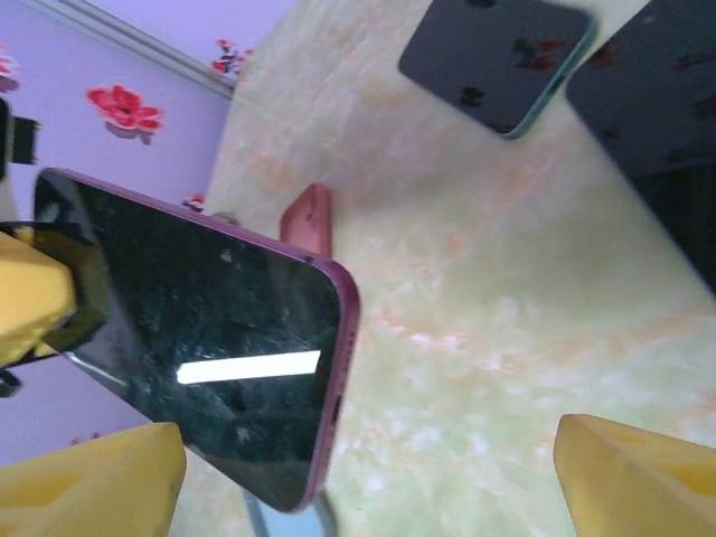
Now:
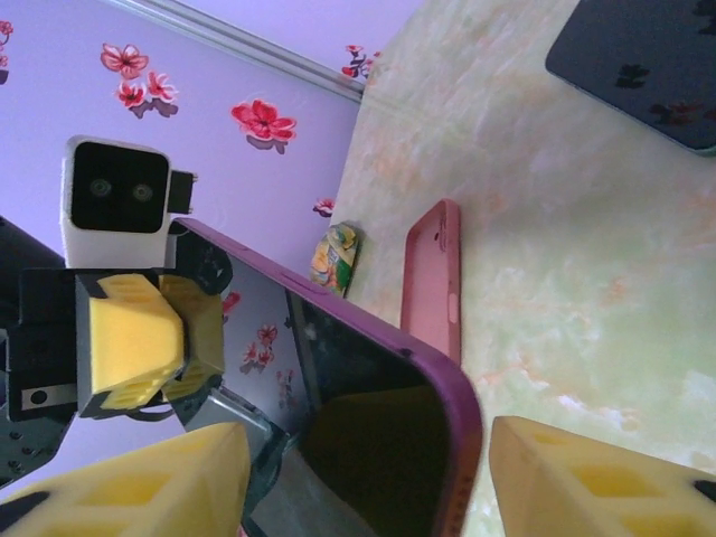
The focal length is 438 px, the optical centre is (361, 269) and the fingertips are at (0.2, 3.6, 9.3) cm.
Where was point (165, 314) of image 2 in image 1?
[44, 263]
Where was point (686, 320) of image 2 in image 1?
[497, 259]
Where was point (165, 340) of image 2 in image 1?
[50, 287]
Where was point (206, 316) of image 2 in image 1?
[89, 264]
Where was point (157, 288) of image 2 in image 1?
[20, 240]
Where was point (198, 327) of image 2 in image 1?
[84, 274]
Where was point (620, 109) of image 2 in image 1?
[454, 104]
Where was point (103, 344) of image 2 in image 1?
out of view
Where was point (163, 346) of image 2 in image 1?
[49, 293]
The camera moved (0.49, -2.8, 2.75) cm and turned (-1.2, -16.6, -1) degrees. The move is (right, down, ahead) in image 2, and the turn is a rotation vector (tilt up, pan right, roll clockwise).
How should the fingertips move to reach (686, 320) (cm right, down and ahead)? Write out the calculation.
Match in image 1: (497, 259)
Lens distortion: small
Without the rotation = (497, 259) rotated by (1.2, 16.6, 1) degrees = (655, 252)
Shift in y = 252 - 320 = -68 px
Pixels from centre = 252 - 269 = -17 px
Depth = (focal length * move down - pixels from centre * move ahead) / shift = (438 * (-2.8) - (-17) * 2.75) / (-68) = (-1226.4 - (-46.75)) / (-68) = -1179.65 / (-68) = 17.3 cm
Right of the camera: about 13.0 cm
Down from the camera: about 2.1 cm
Offset = (right, down, depth) - fingertips = (13.0, 2.1, 17.3) - (0.2, 3.6, 9.3) = (12.8, -1.5, 8.0) cm
Would closing now pinch that exact spot? no
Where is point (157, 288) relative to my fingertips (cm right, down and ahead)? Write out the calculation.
Match in image 1: (20, 240)
Lens distortion: small
Without the rotation = (20, 240) rotated by (1.2, 16.6, 1) degrees = (190, 232)
Shift in y = 232 - 288 = -56 px
Pixels from centre = 232 - 269 = -37 px
Depth = (focal length * move down - pixels from centre * move ahead) / shift = (438 * (-2.8) - (-37) * 2.75) / (-56) = (-1226.4 - (-101.75)) / (-56) = -1124.65 / (-56) = 20.1 cm
Right of the camera = (x - centre x) * depth / focal length = (157 - 361) * 20.1 / 438 = -9.4 cm
Down from the camera = (y - centre y) * depth / focal length = (288 - 269) * 20.1 / 438 = 0.9 cm
Offset = (right, down, depth) - fingertips = (-9.4, 0.9, 20.1) - (0.2, 3.6, 9.3) = (-9.6, -2.7, 10.8) cm
Would closing now pinch that exact spot? no
